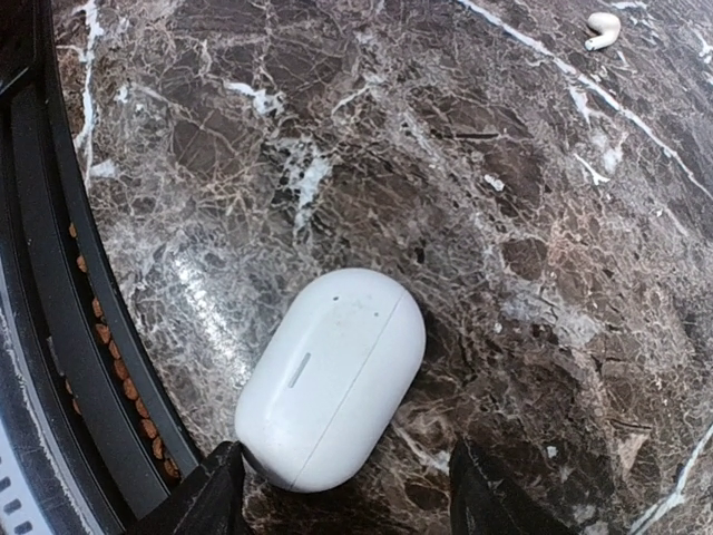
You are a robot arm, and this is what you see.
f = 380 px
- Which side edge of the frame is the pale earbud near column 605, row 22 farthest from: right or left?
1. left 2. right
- 1
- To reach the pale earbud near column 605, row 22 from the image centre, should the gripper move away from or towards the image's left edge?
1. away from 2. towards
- 1
